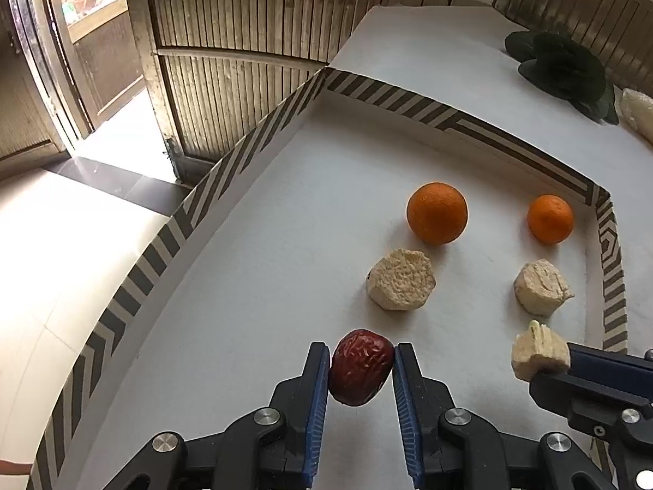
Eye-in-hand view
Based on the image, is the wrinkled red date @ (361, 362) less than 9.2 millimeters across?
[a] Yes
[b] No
[b] No
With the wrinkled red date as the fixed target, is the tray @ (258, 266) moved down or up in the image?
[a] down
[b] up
[a] down
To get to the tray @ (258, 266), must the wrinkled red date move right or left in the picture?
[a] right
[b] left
[b] left
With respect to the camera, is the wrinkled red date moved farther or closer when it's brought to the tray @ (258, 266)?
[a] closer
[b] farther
[b] farther
